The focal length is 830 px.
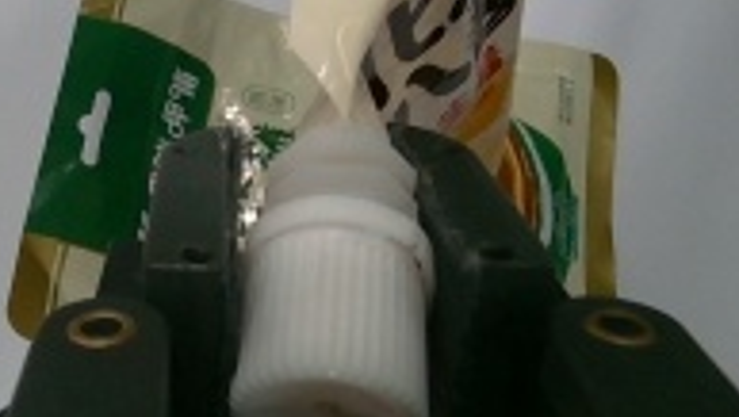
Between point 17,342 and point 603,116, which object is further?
point 603,116

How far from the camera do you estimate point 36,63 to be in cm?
26.7

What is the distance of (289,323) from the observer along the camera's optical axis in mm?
77

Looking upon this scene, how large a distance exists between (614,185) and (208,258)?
0.222 meters

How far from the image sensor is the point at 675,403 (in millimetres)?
68

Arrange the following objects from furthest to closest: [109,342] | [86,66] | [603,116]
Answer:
[603,116], [86,66], [109,342]

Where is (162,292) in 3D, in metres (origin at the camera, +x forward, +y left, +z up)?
(0.076, 0.019, -0.008)

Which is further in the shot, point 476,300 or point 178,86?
point 178,86

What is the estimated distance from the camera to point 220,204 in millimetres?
87

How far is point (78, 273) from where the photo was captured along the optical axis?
0.215m

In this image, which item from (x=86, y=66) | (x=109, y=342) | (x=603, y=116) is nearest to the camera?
(x=109, y=342)

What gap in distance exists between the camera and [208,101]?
0.860ft

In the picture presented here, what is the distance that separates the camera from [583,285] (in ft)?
0.870

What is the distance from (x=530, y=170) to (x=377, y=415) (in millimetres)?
196

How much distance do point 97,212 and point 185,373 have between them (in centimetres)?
15.8

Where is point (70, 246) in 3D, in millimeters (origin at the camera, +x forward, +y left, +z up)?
(215, 80, -11)

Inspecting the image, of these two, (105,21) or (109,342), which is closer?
(109,342)

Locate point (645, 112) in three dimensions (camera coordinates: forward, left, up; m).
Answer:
(0.289, -0.088, 0.032)

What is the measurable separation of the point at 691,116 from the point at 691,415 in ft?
0.796

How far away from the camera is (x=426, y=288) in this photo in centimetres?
8.4

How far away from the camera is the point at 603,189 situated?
27.8 cm

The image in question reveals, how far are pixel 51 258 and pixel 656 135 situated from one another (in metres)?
0.194
